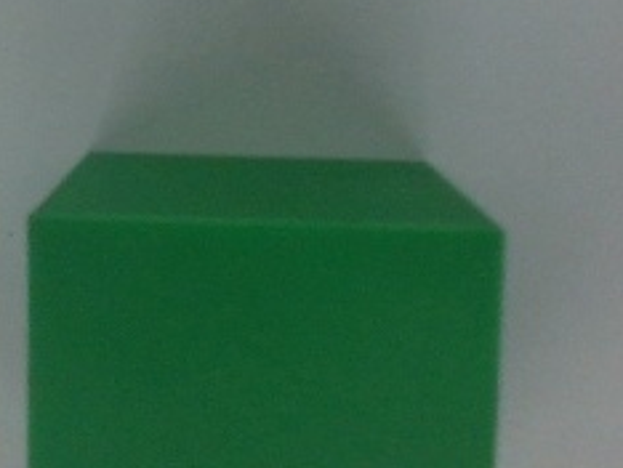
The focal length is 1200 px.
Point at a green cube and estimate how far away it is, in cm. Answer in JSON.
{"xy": [267, 288], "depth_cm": 13.4}
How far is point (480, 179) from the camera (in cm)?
17.1
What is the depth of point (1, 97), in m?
0.171
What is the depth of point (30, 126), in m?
0.172
